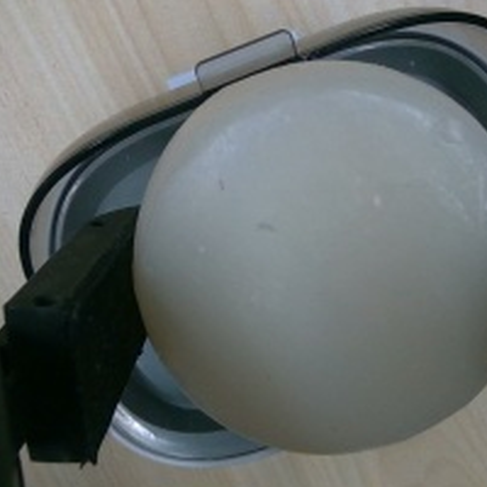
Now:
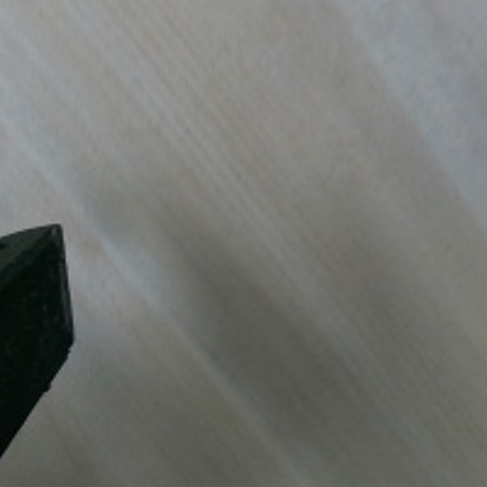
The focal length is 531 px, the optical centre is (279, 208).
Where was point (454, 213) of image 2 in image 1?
out of view
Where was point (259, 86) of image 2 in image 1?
out of view
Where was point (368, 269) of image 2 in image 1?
out of view
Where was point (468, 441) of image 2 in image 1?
out of view
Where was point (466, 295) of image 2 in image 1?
out of view
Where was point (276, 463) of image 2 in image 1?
out of view
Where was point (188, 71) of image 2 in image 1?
out of view
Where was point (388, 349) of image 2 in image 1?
out of view
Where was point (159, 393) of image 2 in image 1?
out of view
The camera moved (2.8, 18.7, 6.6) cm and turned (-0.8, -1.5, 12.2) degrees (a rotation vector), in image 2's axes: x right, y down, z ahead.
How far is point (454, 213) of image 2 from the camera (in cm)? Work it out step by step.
Match in image 1: out of view, so can't triangulate
Depth: about 14.3 cm
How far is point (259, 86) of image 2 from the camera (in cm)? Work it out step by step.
Match in image 1: out of view, so can't triangulate
Depth: about 13.3 cm
